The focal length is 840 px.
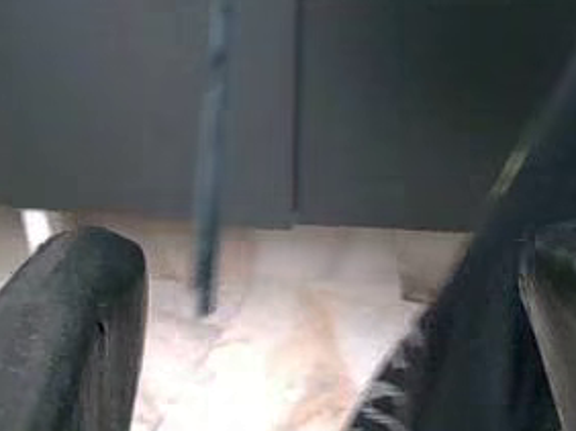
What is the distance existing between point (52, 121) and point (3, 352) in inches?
38.25

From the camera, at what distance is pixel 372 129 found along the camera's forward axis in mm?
966

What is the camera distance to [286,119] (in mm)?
962

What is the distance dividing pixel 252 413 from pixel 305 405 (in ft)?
0.233

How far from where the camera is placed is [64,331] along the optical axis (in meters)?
0.071

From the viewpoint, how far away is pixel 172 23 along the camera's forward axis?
905 mm

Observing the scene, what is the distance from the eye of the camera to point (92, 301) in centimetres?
7.7

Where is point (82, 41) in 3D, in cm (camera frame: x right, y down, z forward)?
(-23.1, -19.5, 92.9)

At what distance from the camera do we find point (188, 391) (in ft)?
3.693

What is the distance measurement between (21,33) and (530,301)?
916 mm

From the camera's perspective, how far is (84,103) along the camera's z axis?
3.209 ft

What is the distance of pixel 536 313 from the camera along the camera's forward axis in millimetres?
100

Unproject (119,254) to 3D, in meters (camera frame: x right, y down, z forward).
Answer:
(-0.018, 0.004, 0.091)

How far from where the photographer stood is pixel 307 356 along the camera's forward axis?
117.2 cm

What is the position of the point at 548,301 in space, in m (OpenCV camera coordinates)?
(0.029, 0.010, 0.095)
